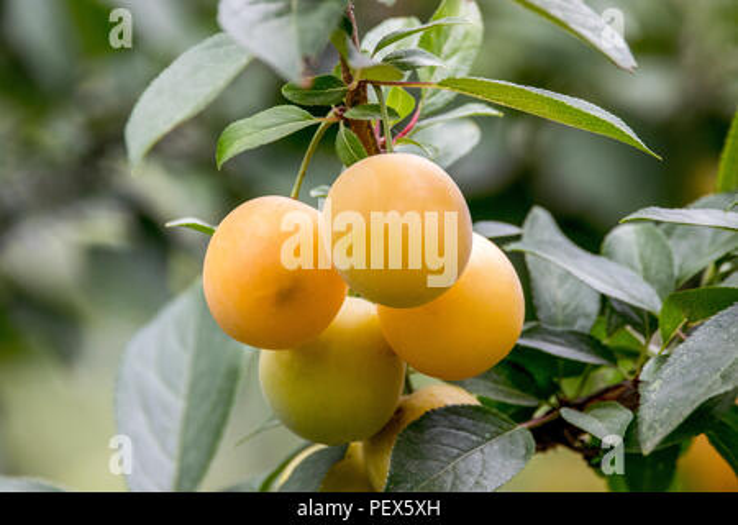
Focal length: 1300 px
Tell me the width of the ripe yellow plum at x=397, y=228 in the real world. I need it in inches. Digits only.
1.2

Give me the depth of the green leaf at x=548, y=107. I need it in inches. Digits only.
10.5

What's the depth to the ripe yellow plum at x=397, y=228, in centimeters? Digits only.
25.5

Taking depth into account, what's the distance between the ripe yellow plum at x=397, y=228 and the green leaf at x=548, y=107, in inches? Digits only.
1.7

